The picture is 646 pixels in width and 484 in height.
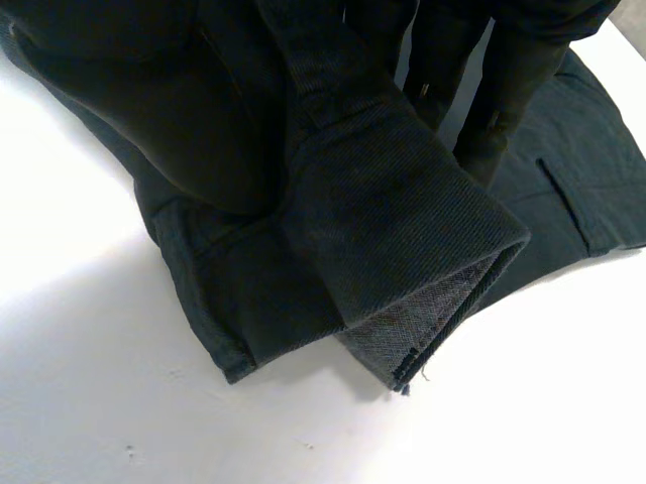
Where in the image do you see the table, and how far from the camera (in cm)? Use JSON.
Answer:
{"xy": [152, 404], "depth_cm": 12.0}

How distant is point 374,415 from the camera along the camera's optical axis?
5.89 inches

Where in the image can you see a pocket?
(565, 202)

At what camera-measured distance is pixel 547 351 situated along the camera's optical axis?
201 millimetres

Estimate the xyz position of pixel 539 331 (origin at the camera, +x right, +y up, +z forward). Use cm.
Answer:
(11.4, -4.8, 20.5)

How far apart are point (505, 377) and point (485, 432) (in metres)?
0.028

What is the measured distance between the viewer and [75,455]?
4.29 inches

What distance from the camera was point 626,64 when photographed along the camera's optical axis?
50.5 centimetres

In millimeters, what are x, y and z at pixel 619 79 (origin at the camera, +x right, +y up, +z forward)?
(351, 187, 461)

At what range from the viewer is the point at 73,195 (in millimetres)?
132

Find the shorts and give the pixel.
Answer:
[384,212]

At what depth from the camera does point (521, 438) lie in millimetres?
176

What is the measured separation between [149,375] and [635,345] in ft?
0.851

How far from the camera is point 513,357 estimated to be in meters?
0.190

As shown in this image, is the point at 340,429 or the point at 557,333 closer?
the point at 340,429

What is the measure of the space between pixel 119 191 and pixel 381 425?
0.418 feet

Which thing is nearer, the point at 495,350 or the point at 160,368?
the point at 160,368

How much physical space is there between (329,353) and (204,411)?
48 millimetres

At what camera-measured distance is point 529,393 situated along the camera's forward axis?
0.608 feet
